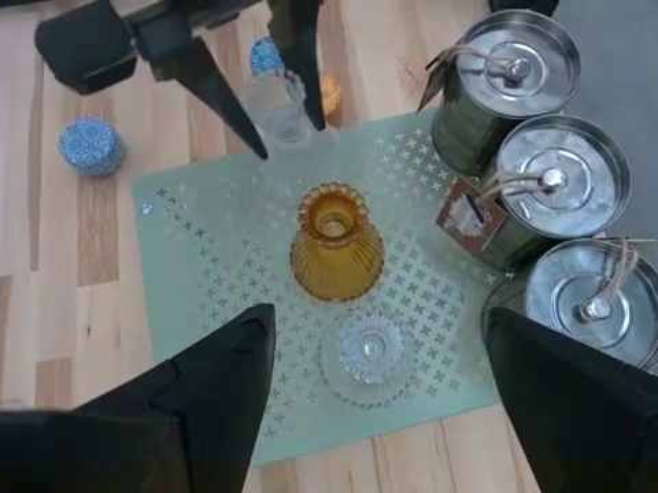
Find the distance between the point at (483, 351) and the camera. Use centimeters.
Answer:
30.9 centimeters
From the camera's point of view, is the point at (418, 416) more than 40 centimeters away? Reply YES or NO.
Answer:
NO
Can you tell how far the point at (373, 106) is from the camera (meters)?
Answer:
0.543 meters
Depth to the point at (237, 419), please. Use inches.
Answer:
3.1 inches
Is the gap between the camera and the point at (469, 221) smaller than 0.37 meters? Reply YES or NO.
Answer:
YES
